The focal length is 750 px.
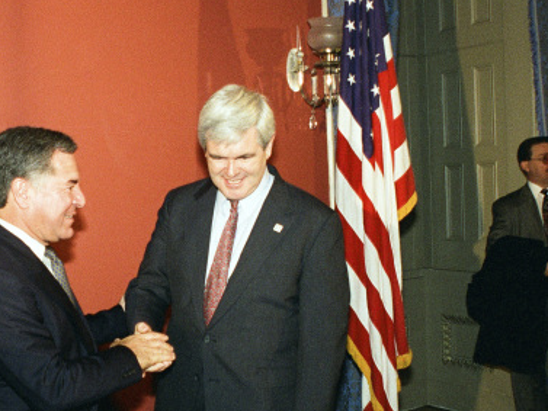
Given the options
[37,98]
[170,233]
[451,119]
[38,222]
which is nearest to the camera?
[38,222]

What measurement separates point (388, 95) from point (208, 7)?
90cm

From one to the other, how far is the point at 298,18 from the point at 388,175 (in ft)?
3.25

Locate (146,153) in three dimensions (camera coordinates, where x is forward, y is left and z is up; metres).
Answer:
(3.25, 0.56, 0.23)

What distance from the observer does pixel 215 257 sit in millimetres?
2289

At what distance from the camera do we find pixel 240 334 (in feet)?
7.20

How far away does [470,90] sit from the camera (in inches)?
209

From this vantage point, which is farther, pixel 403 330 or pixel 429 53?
pixel 429 53

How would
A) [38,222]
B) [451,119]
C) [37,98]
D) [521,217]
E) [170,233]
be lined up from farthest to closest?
1. [451,119]
2. [521,217]
3. [37,98]
4. [170,233]
5. [38,222]

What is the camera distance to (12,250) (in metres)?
1.85

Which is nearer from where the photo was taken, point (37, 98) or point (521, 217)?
point (37, 98)

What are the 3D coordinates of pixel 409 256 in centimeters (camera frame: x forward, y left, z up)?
(552, -95, -37)

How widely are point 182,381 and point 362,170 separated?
4.53 feet

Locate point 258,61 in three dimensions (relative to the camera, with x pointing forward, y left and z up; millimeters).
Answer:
(3625, 83, 678)

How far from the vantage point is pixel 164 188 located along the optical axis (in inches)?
130

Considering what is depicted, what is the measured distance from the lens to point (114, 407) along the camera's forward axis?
123 inches

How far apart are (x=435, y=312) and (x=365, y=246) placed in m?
2.50

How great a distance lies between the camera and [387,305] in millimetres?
3267

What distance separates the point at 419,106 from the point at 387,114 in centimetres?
232

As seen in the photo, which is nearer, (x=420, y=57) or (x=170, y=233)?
(x=170, y=233)

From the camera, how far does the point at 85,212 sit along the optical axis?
3083mm

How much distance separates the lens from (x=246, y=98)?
2.21m

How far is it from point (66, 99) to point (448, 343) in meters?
3.50
